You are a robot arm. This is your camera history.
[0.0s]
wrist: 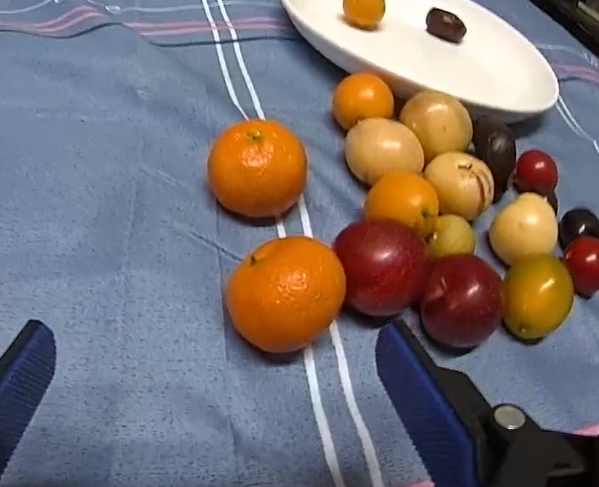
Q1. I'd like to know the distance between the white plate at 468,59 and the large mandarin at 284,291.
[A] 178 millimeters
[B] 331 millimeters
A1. [B] 331 millimeters

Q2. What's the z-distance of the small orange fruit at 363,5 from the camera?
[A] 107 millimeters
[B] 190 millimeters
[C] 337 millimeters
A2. [C] 337 millimeters

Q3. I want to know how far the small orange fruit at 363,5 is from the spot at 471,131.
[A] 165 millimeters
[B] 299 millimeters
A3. [A] 165 millimeters

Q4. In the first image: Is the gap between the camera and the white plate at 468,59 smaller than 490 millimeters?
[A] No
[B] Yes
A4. [B] Yes

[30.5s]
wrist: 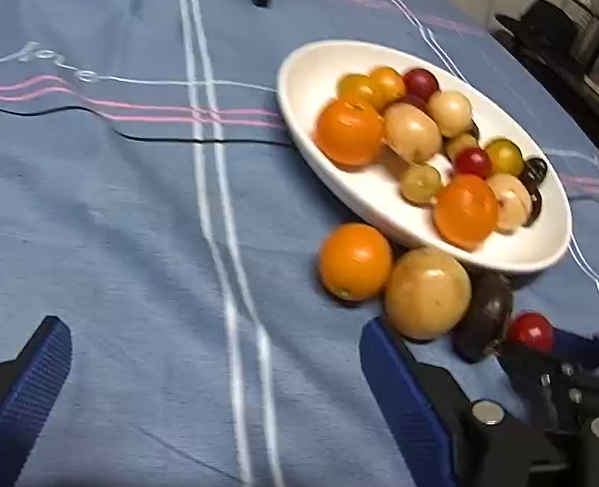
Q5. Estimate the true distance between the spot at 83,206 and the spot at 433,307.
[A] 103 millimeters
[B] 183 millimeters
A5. [B] 183 millimeters

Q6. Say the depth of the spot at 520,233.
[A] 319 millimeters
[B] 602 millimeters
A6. [A] 319 millimeters

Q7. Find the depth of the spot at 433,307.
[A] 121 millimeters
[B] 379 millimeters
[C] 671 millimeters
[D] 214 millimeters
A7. [D] 214 millimeters

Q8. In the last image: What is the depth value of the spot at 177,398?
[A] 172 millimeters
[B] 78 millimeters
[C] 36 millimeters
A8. [A] 172 millimeters

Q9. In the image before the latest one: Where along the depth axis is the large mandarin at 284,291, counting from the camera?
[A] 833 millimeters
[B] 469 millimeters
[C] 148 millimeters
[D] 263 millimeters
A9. [C] 148 millimeters

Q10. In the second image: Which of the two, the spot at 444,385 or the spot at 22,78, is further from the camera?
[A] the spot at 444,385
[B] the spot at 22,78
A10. [B] the spot at 22,78

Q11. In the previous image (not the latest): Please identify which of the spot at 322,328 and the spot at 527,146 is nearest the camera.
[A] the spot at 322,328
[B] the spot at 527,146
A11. [A] the spot at 322,328

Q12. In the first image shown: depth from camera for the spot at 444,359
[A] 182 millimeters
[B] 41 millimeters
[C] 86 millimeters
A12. [A] 182 millimeters

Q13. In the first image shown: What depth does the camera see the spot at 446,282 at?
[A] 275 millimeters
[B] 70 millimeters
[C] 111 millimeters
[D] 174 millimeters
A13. [D] 174 millimeters

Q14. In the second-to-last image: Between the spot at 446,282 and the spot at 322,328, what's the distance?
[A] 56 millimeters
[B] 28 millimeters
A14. [A] 56 millimeters

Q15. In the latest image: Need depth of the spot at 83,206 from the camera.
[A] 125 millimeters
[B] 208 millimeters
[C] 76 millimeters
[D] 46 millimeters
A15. [B] 208 millimeters

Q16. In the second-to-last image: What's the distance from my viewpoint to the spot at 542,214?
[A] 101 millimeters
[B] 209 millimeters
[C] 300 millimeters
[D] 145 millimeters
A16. [B] 209 millimeters

